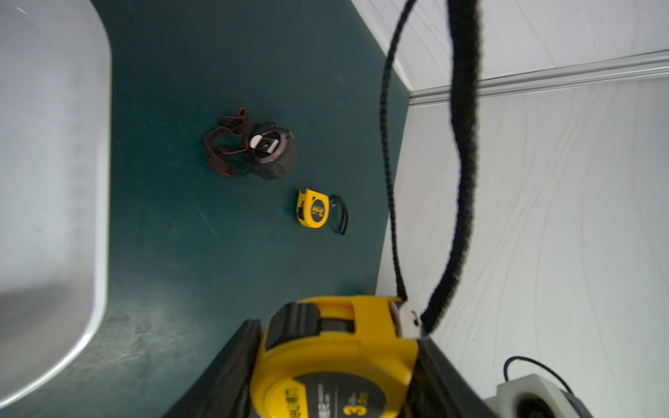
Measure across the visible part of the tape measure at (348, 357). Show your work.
Physical span ≈ 5.0 cm
Edge pixels: (256, 357), (417, 357)
Span in pixels = 417 - 256 = 161 px
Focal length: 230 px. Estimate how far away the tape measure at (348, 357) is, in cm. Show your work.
Depth = focal length · physical span / span in pixels = 230 · 5.0 / 161 = 7.1 cm
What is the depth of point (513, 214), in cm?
51.4
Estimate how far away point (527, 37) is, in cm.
44.2
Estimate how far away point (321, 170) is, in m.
0.399
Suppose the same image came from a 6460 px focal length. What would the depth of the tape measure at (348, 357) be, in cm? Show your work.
Depth = focal length · physical span / span in pixels = 6460 · 5.0 / 161 = 200.6 cm
